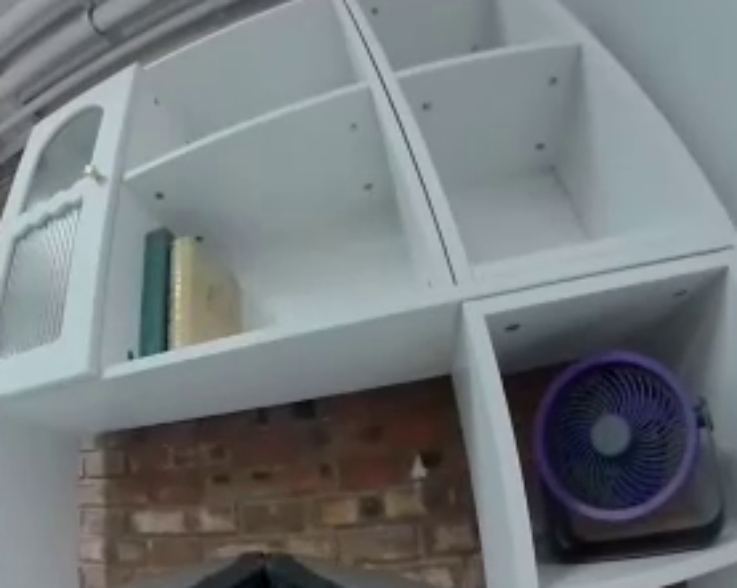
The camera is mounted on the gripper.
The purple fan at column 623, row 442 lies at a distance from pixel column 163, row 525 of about 73.1 centimetres.
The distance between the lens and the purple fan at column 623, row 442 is 34.1 centimetres.
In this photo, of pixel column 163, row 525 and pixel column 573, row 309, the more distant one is pixel column 163, row 525.
